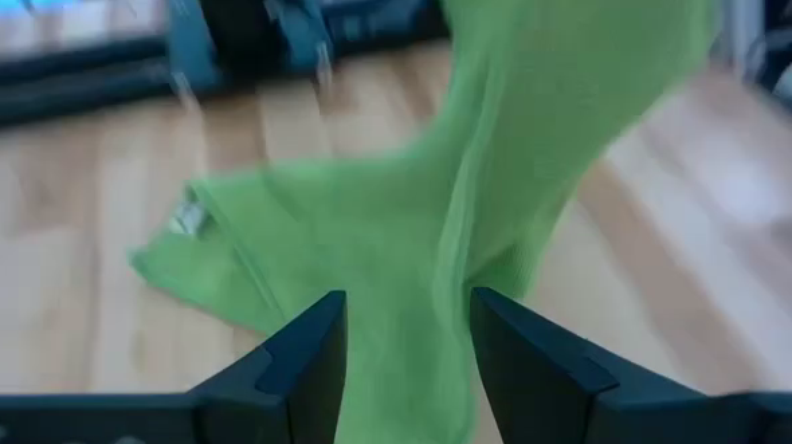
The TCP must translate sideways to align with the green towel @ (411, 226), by 1.6 centimetres to the right.
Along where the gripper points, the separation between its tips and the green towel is 14.9 centimetres.
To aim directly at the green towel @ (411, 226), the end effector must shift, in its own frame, down.
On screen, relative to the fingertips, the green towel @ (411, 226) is higher.
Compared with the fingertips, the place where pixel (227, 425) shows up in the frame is lower.
